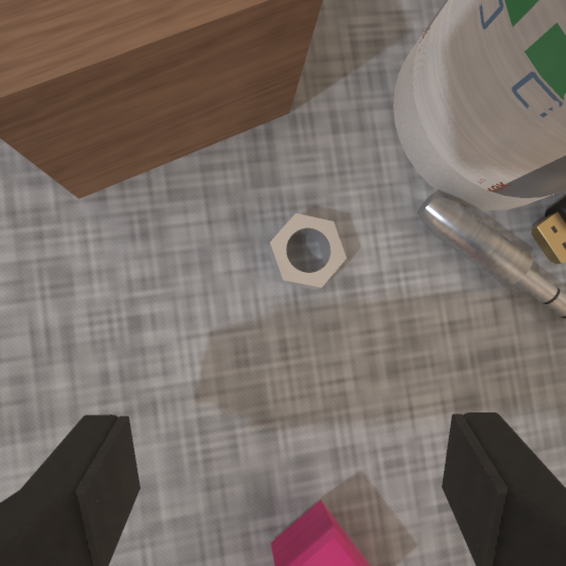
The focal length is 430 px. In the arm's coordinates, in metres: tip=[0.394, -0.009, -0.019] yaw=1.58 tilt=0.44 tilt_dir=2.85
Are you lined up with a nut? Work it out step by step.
Nut: at (323, 239)
Spot straight below the gripper: (273, 412)
Offset right in the image ≈ 0.014 m
Offset up in the image ≈ 0.051 m
Image right, in the arm's axes = (cos(yaw), sin(yaw)) = (cos(1.58), sin(1.58)) = (-0.009, 1.000)
Image up, in the arm's axes = (-sin(yaw), cos(yaw)) = (-1.000, -0.009)
Move = offset right × image right + offset up × image up = 0.014 × (-0.009, 1.000) + 0.051 × (-1.000, -0.009) = (-0.051, 0.014) m
Goal = tip + move = (0.394, -0.009) + (-0.051, 0.014) = (0.343, 0.005) m
Length of the move = √((-0.051)² + 0.014²) = 0.053 m
Lined up (within 0.02 m)? 0.053 ≥ 0.02, so no
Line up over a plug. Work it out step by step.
Plug: at (488, 250)
Spot straight below the gripper: (273, 412)
Offset right in the image ≈ 0.062 m
Offset up in the image ≈ 0.047 m
Image right, in the arm's axes = (cos(yaw), sin(yaw)) = (cos(1.58), sin(1.58)) = (-0.009, 1.000)
Image up, in the arm's axes = (-sin(yaw), cos(yaw)) = (-1.000, -0.009)
Move = offset right × image right + offset up × image up = 0.062 × (-0.009, 1.000) + 0.047 × (-1.000, -0.009) = (-0.048, 0.062) m
Goal = tip + move = (0.394, -0.009) + (-0.048, 0.062) = (0.346, 0.053) m
Length of the move = √((-0.048)² + 0.062²) = 0.078 m
Already lined up (within 0.02 m)? 0.078 ≥ 0.02, so no
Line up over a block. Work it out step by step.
Block: at (143, 79)
Spot straight below the gripper: (273, 412)
Offset right in the image ≈ -0.029 m
Offset up in the image ≈ 0.075 m
Image right, in the arm's axes = (cos(yaw), sin(yaw)) = (cos(1.58), sin(1.58)) = (-0.009, 1.000)
Image up, in the arm's axes = (-sin(yaw), cos(yaw)) = (-1.000, -0.009)
Move = offset right × image right + offset up × image up = -0.029 × (-0.009, 1.000) + 0.075 × (-1.000, -0.009) = (-0.075, -0.030) m
Goal = tip + move = (0.394, -0.009) + (-0.075, -0.030) = (0.319, -0.039) m
Length of the move = √((-0.075)² + (-0.030)²) = 0.081 m
Already lined up (within 0.02 m)? 0.081 ≥ 0.02, so no
